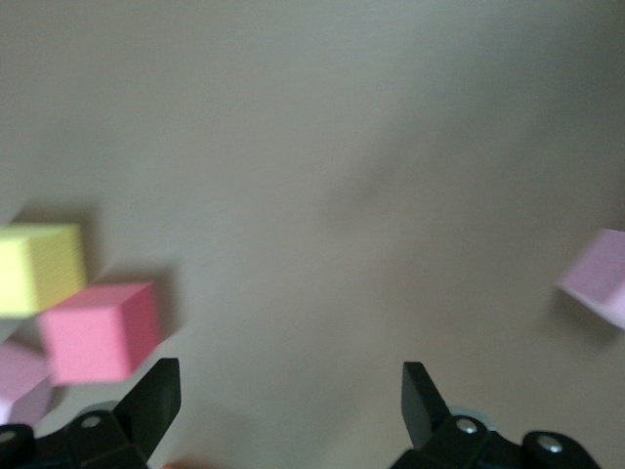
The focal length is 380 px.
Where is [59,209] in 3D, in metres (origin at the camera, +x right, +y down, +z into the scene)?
(-0.226, -0.026, 0.331)

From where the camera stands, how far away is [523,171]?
0.309 meters

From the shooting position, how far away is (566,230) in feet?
1.042

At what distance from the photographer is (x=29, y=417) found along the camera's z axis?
1.141ft

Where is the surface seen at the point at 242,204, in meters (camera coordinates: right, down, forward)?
(-0.062, -0.029, 0.324)

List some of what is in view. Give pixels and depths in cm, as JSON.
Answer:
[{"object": "pale pink cube", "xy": [598, 277], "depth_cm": 30.5}]

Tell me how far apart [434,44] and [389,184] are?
0.369 feet

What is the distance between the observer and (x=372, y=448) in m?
0.368

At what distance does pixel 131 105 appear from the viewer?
31.1 cm

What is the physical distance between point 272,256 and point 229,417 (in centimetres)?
16.9

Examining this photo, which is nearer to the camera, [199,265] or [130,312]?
[130,312]

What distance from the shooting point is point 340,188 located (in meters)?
0.318

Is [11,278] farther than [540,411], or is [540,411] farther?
[540,411]

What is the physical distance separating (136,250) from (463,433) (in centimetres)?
31.1

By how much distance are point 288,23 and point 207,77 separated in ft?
0.252

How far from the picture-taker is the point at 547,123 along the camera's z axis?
0.986 ft

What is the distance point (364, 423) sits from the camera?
36.2 centimetres

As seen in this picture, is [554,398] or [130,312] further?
[554,398]
